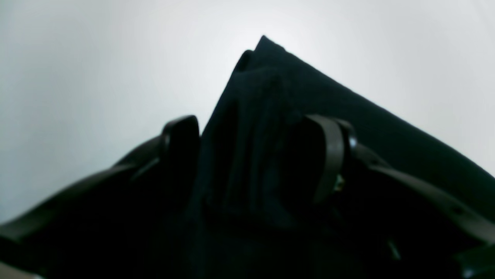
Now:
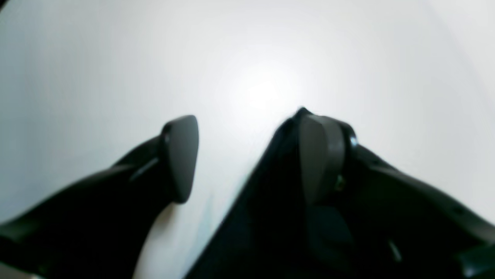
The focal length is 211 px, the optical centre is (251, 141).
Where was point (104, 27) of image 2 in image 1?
out of view
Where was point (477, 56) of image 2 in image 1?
out of view
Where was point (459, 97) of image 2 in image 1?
[485, 35]
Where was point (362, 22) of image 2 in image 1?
out of view
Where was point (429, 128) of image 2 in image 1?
[450, 73]
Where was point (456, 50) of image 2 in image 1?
out of view
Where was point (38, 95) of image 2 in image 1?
out of view
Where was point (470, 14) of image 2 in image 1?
out of view
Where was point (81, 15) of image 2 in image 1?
out of view
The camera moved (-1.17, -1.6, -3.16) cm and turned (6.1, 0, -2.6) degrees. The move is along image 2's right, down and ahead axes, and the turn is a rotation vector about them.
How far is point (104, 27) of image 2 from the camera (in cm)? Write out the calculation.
Match in image 1: out of view, so can't triangulate
Depth ≈ 17.5 cm
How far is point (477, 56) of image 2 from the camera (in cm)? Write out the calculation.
Match in image 1: out of view, so can't triangulate
Depth ≈ 22.6 cm
